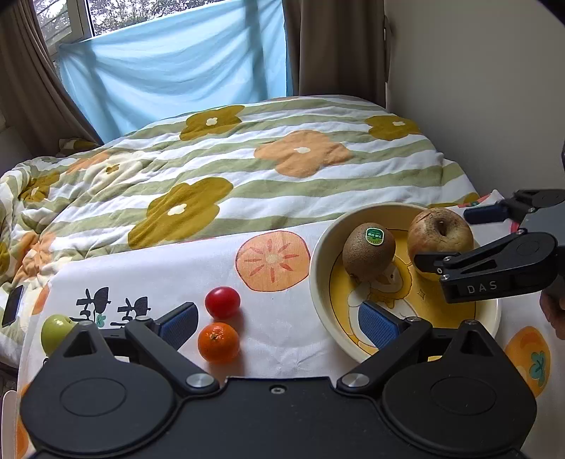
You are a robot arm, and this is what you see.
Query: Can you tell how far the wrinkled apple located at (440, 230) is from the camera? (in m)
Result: Approx. 0.213 m.
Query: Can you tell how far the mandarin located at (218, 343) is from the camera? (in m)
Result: Approx. 0.201 m.
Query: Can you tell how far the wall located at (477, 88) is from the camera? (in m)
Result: Approx. 0.587 m.
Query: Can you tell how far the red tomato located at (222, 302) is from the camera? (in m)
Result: Approx. 0.233 m.
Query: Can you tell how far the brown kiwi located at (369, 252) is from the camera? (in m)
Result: Approx. 0.232 m.
